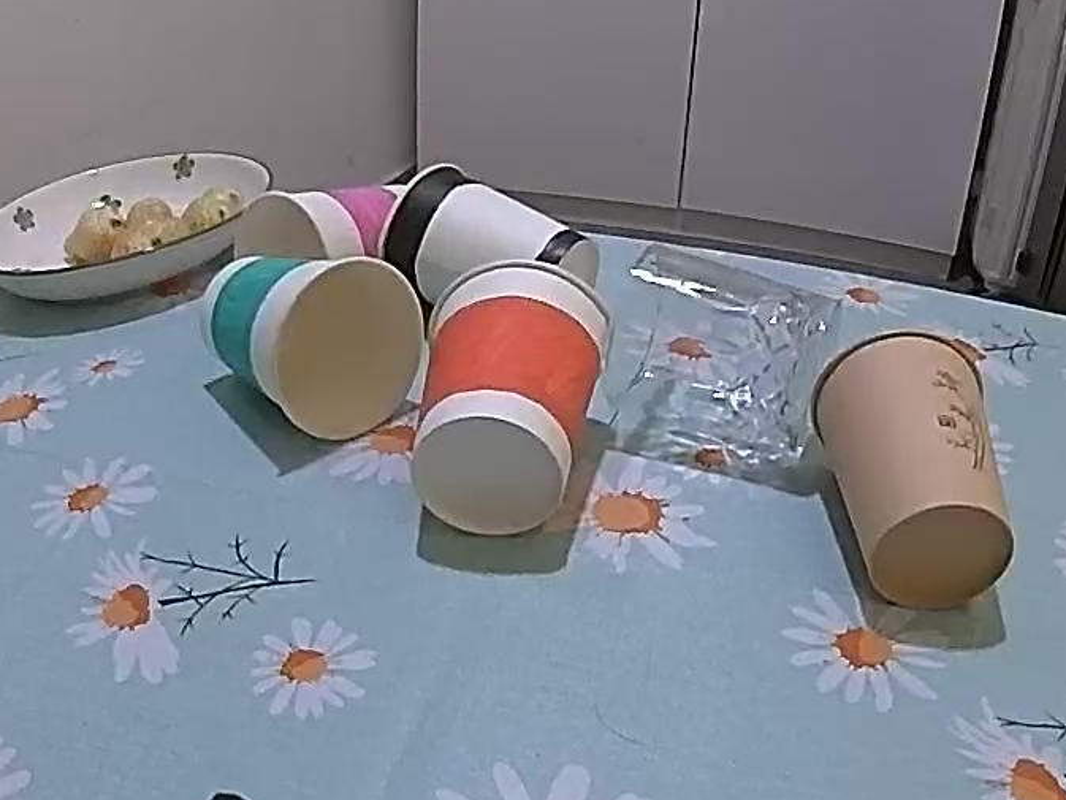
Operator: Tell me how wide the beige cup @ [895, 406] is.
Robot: Around 5.5 centimetres across.
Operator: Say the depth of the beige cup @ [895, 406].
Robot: Around 33.4 centimetres.
